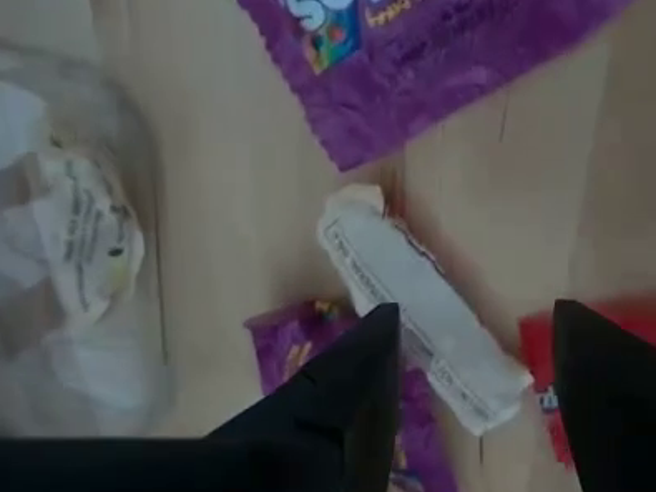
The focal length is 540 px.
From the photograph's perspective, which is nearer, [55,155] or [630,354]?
[630,354]

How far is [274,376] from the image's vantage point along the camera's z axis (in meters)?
0.176

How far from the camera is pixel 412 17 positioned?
0.386 ft

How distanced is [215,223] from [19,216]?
0.279 feet

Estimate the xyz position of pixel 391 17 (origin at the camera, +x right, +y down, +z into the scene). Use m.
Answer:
(0.014, -0.051, 0.120)

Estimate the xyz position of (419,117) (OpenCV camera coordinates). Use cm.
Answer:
(2.2, -3.1, 12.9)

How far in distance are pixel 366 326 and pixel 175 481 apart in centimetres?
5.6

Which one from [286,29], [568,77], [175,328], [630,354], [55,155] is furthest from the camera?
[175,328]

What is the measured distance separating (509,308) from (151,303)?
0.125m

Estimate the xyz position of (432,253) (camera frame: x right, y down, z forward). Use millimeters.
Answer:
(28, 2, 143)

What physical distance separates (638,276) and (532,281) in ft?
0.085

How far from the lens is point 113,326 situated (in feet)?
0.704

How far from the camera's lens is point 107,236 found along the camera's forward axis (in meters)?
0.178

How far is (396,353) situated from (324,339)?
76mm

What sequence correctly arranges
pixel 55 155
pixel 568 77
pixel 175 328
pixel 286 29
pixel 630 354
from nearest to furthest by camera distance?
pixel 630 354 → pixel 568 77 → pixel 286 29 → pixel 55 155 → pixel 175 328

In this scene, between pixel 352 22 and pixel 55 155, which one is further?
pixel 55 155

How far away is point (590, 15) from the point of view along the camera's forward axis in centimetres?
10.4

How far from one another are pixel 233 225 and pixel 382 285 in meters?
0.056

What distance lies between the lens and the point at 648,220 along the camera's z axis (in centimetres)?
11.6

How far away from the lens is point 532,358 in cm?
14.5

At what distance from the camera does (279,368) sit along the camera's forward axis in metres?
0.174

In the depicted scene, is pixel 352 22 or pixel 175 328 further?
pixel 175 328

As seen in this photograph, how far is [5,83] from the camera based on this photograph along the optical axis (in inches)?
7.37
